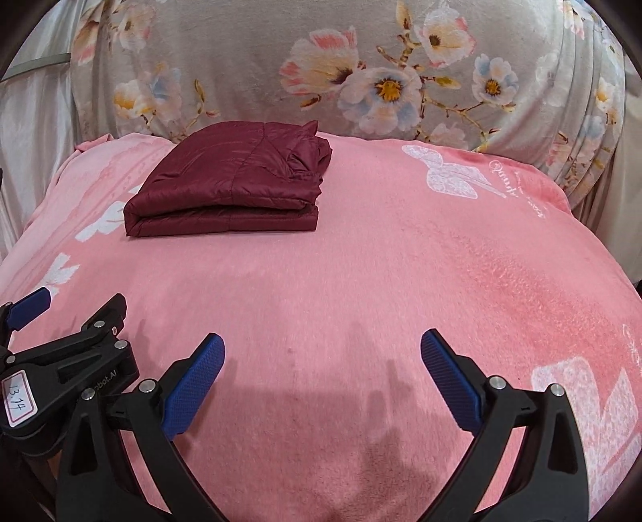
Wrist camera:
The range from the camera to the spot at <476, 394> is 0.061 meters.
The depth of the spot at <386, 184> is 0.379 meters.
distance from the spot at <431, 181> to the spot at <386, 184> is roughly 0.104 meters
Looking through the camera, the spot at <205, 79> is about 0.436 meters away.
